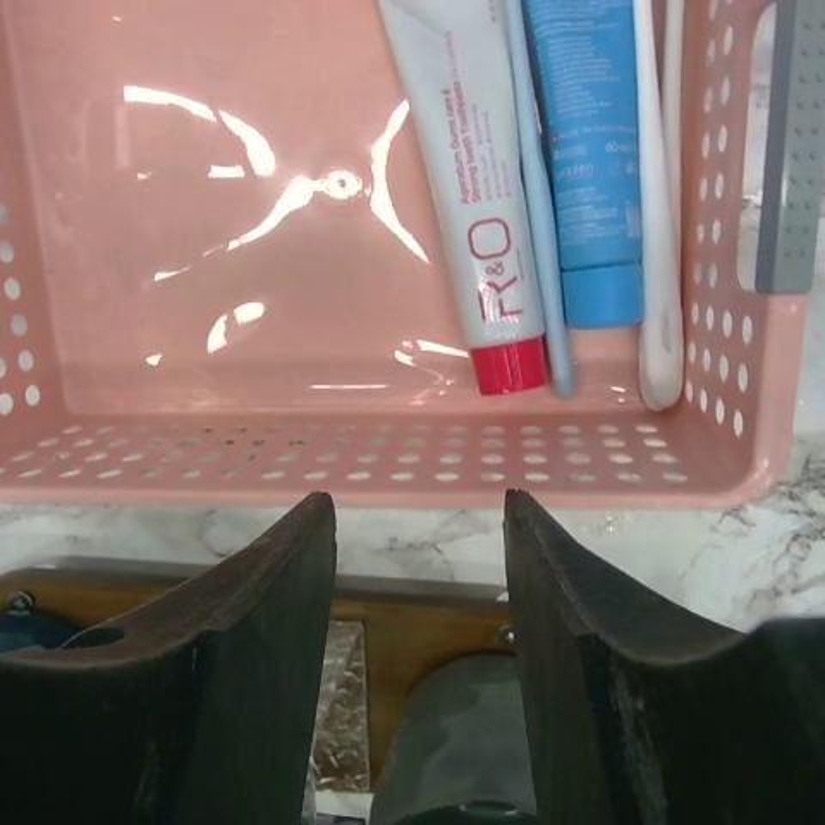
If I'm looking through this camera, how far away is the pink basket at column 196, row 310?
288 millimeters
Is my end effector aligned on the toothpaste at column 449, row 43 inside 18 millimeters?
nope
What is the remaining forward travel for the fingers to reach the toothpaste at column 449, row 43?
176 millimeters
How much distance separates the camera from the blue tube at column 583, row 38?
230 millimeters
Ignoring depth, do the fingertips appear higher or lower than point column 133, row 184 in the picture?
lower
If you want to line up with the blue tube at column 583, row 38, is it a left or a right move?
right
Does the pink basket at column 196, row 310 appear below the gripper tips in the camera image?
nope
